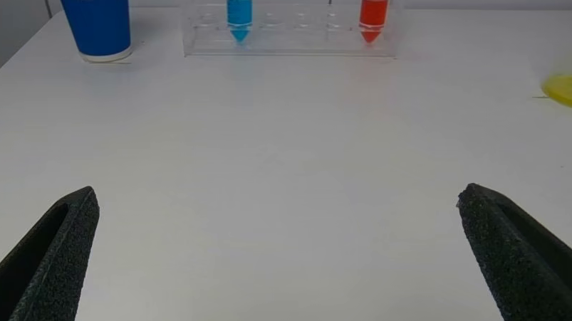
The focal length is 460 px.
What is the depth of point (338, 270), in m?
0.279
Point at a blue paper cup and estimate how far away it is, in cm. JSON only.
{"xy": [96, 3], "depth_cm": 45.8}
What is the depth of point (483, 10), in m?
0.631
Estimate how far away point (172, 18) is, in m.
0.619
